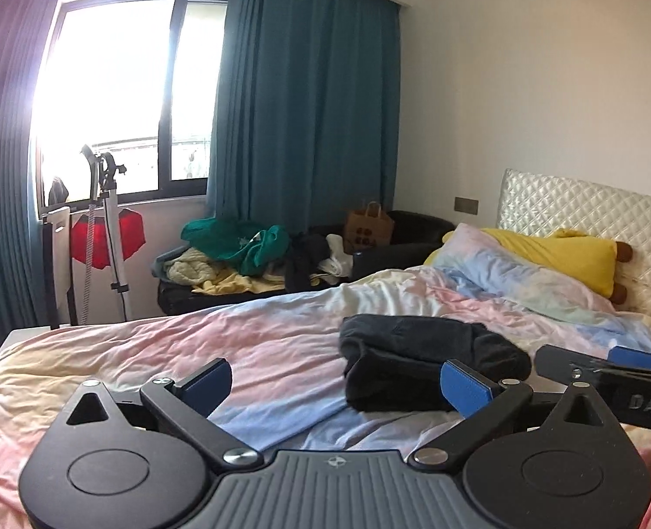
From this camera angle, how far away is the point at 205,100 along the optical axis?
1.775 metres

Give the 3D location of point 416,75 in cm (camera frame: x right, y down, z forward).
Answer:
(60.5, -130.2, 188.5)

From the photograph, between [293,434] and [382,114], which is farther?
[382,114]

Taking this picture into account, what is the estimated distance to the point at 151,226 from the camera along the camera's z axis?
1711mm

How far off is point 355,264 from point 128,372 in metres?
1.108

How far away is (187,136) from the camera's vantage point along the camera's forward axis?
1786mm

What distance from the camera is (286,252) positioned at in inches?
62.55

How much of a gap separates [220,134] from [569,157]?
1782mm

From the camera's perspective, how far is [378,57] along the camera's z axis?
194.9 centimetres

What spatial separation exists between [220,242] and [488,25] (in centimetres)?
194.3

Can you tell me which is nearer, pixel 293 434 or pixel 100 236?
pixel 293 434

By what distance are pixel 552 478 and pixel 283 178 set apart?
6.438 ft

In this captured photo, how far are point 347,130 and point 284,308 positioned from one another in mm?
1550

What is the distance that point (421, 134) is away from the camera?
1946mm

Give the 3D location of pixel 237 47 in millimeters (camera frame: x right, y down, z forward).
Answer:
(-529, -1288, 1555)

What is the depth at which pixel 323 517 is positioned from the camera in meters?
0.042

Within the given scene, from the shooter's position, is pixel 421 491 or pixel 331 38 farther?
pixel 331 38

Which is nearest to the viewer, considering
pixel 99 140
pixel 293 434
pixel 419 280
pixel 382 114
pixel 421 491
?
pixel 421 491

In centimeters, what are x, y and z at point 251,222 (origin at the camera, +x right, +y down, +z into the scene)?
(-43.0, -24.6, 184.6)

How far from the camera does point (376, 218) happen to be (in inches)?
75.96

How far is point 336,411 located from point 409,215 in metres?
1.725

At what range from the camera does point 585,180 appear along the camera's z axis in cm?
101.5

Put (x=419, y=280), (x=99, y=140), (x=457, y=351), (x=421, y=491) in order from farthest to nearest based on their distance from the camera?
1. (x=99, y=140)
2. (x=419, y=280)
3. (x=457, y=351)
4. (x=421, y=491)
